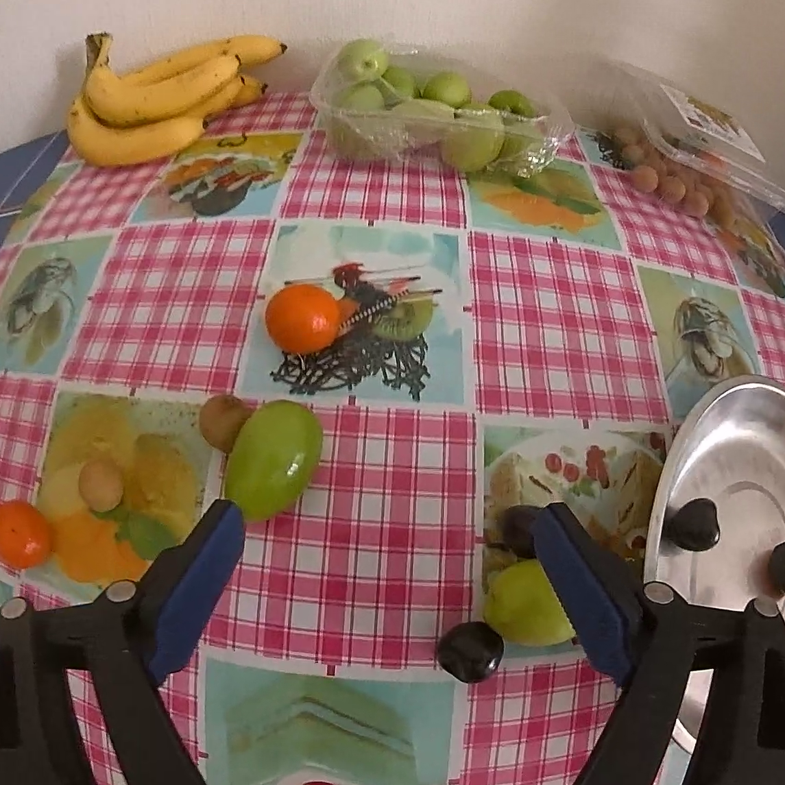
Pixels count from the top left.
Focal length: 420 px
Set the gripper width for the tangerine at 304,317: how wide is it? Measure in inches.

1.5 inches

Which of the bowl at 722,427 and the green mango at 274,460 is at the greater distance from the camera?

the bowl

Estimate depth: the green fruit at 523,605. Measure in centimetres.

14.1 centimetres

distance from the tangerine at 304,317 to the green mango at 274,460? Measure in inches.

2.8 inches

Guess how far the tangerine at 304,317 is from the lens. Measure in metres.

0.194 metres

